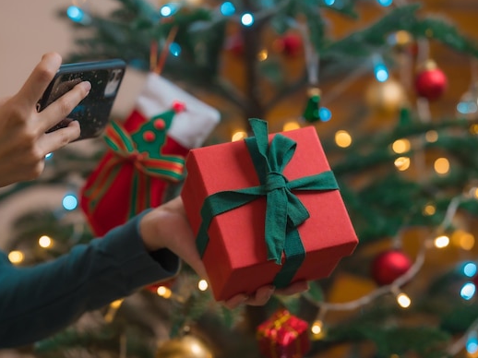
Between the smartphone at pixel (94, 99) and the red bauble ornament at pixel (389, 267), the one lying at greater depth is the red bauble ornament.
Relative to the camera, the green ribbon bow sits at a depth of 37.4 inches.
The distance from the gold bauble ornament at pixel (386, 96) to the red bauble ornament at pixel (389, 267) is 13.4 inches.
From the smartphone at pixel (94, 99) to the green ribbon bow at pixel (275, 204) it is 8.6 inches.
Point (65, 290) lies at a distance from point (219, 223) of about 9.0 inches.
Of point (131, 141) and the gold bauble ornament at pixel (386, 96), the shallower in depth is point (131, 141).
